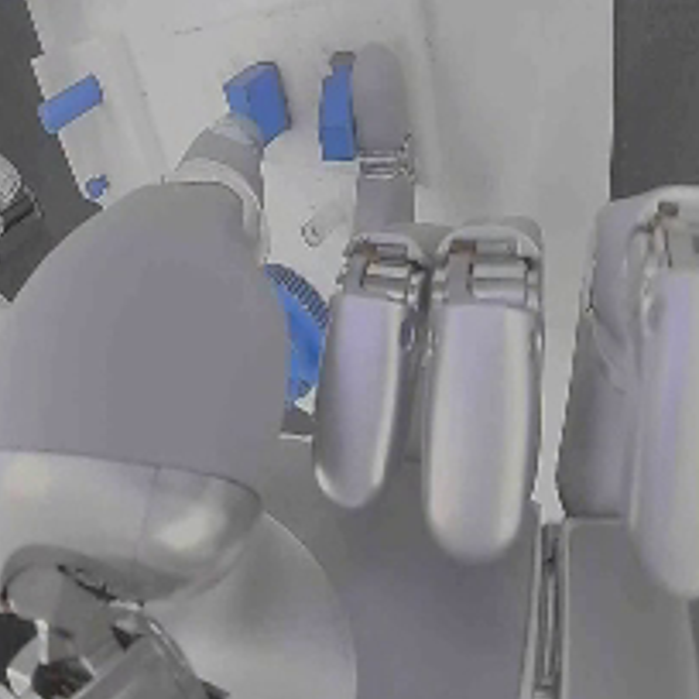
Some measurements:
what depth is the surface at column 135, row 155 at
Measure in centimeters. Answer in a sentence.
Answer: In this image, the depth of the surface at column 135, row 155 is roughly 24.8 centimeters.
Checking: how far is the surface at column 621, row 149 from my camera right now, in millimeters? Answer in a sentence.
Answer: The estimated depth of the surface at column 621, row 149 from the camera is 115 millimeters.
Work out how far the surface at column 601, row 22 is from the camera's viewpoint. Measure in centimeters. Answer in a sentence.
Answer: The range from the camera to the surface at column 601, row 22 is 9.5 centimeters.
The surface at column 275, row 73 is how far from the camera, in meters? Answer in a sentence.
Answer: The camera sees the surface at column 275, row 73 at a depth of 0.150 meters.
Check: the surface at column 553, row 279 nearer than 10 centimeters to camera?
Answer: No
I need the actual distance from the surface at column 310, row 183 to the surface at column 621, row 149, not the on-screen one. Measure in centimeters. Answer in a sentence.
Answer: The surface at column 310, row 183 and the surface at column 621, row 149 sit about 12.1 centimeters from each other.
